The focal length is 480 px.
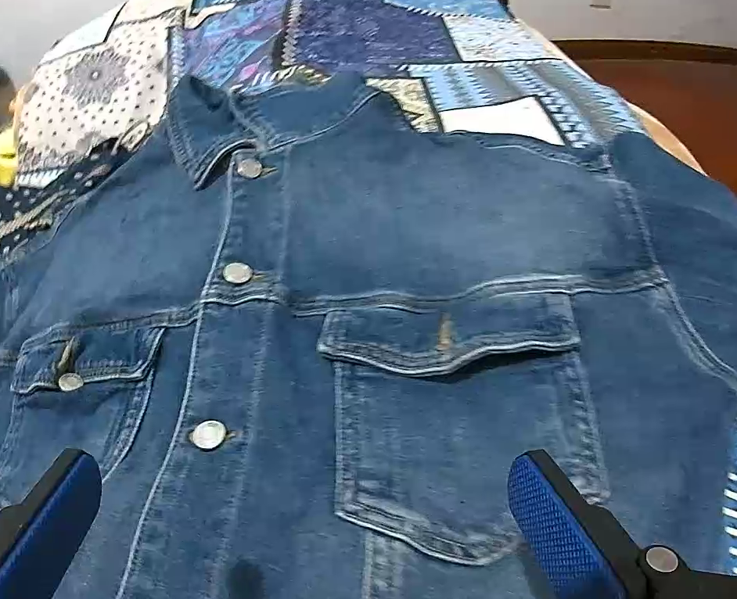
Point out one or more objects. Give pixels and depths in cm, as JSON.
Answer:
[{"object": "patchwork bedspread", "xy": [372, 8], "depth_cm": 56.5}, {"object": "jacket", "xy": [395, 290], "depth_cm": 27.8}]

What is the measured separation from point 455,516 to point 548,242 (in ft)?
0.580

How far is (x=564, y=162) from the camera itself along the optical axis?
1.047 ft

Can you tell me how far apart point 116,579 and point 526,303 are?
0.240 m

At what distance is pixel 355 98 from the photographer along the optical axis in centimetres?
35.2

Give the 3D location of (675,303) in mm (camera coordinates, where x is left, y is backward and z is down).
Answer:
(-173, -231, 0)

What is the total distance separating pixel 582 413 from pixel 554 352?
3.9 cm

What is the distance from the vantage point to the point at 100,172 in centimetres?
48.3

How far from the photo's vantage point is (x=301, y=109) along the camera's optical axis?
36.6cm

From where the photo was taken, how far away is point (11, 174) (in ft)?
1.727

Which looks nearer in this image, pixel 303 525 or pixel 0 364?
pixel 303 525

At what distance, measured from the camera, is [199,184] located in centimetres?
34.2

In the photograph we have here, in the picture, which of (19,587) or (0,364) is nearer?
(19,587)

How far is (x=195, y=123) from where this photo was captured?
13.93 inches

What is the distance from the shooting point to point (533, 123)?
375 mm

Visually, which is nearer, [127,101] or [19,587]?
[19,587]

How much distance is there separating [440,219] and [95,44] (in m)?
0.623

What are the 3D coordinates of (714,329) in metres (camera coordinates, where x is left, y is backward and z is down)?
(-0.192, -0.214, 0.013)
